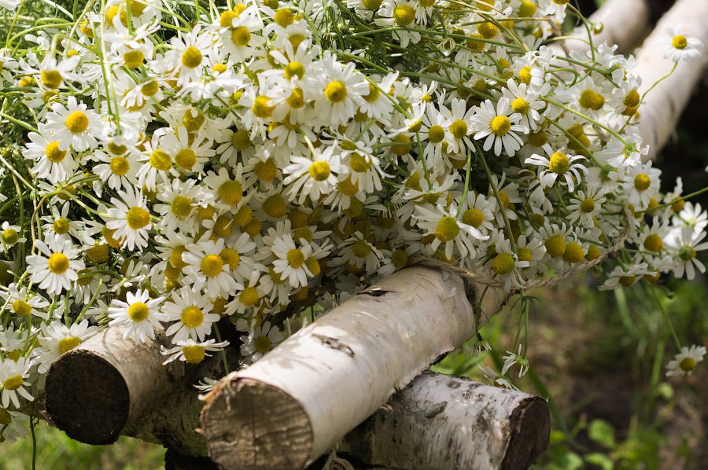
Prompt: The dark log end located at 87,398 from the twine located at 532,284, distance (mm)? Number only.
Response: 192

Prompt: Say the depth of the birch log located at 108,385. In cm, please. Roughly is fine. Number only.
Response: 42

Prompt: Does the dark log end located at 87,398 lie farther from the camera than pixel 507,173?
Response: No.

